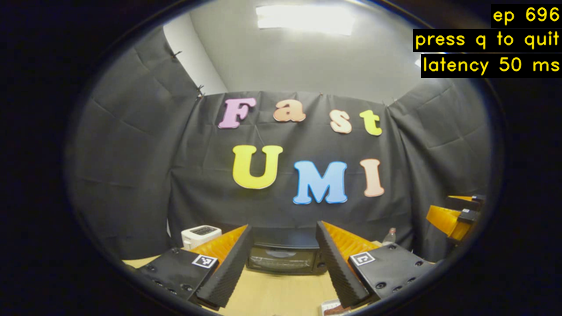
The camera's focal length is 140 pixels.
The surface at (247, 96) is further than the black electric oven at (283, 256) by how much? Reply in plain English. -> 77.6 centimeters more distance.
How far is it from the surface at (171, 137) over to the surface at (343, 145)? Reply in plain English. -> I'd say 134.3 centimeters.
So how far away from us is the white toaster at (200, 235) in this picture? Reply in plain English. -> That's 50.2 centimeters.
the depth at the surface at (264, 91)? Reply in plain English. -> It's 124.3 centimeters away.
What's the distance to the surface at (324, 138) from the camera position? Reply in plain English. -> Depth: 101.0 centimeters.
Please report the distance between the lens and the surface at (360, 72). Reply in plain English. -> Looks like 154.1 centimeters.
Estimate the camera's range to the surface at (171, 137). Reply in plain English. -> Roughly 83.3 centimeters from the viewpoint.
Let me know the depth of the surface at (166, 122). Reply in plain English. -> It's 78.3 centimeters away.
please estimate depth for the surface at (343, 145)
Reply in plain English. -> Maybe 99.1 centimeters.
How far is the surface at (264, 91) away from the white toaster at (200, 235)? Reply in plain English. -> Roughly 142.4 centimeters in a straight line.
